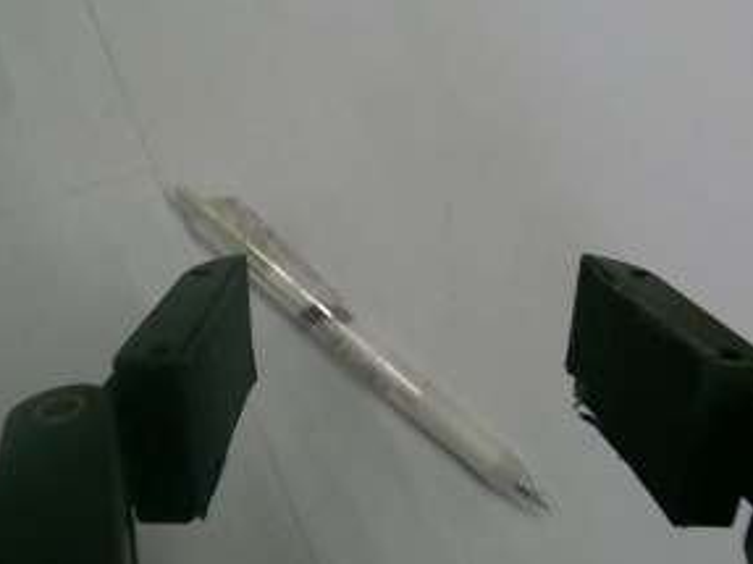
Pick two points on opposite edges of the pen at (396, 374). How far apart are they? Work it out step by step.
True span ≈ 15.3 cm
Edges: (178, 184), (546, 505)
Apparent span = √((546 − 178)² + (505 − 184)²) = 488 px
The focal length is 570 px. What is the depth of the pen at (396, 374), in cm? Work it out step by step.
Depth = focal length × true span / apparent span = 570 × 15.3 / 488 = 17.9 cm
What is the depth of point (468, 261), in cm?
19.8
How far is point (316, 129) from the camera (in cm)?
19.6
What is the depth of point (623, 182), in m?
0.22
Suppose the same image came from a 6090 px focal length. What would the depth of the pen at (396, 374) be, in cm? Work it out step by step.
Depth = focal length × true span / apparent span = 6090 × 15.3 / 488 = 190.9 cm
